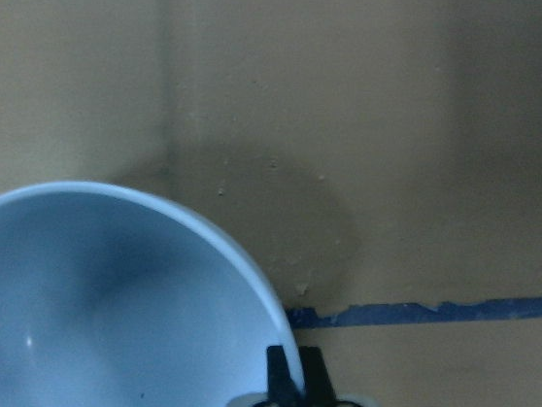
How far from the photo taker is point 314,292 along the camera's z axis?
210 millimetres

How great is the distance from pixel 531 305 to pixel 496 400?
0.162ft

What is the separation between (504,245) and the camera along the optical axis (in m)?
0.21

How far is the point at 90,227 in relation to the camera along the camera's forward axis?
0.17 m

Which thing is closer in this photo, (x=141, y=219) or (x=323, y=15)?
(x=141, y=219)

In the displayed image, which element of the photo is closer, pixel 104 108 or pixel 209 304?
pixel 209 304

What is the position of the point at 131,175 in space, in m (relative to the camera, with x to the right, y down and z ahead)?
(-0.063, -0.013, 0.204)

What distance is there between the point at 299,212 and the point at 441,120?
0.07 m

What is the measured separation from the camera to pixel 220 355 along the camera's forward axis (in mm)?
180

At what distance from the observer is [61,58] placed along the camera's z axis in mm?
198

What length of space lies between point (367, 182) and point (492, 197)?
0.189ft

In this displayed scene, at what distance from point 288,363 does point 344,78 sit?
0.12 metres

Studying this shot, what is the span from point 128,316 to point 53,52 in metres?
0.12

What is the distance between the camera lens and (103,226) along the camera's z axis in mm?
166

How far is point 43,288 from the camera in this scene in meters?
0.17

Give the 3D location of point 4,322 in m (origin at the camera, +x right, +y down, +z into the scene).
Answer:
(-0.098, 0.044, 0.164)

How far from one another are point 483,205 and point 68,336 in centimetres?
18.7

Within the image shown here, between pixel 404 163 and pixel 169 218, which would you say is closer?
pixel 169 218

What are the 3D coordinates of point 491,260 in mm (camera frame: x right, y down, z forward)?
(102, 27, 209)

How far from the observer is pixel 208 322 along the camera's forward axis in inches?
7.09

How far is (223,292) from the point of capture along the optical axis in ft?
0.57
